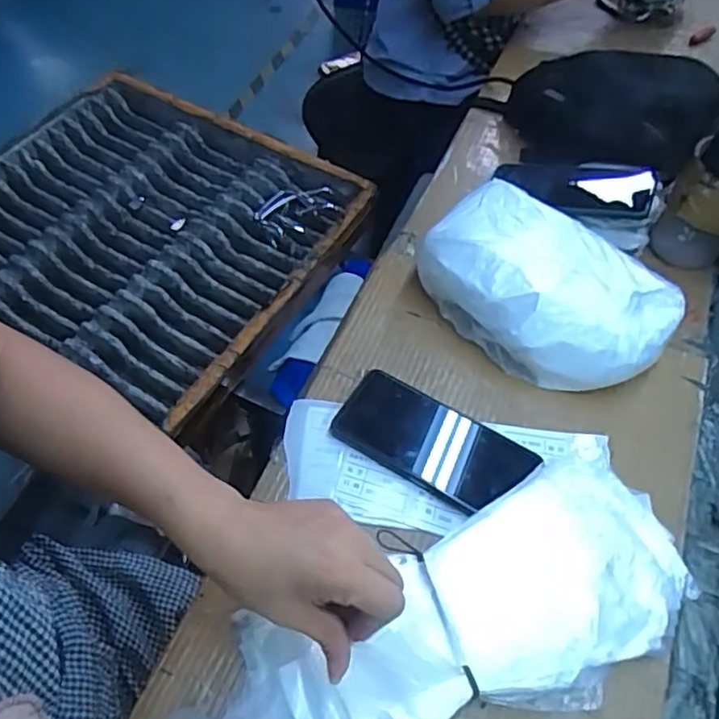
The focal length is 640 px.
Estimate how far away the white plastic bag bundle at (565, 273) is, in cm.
58.9
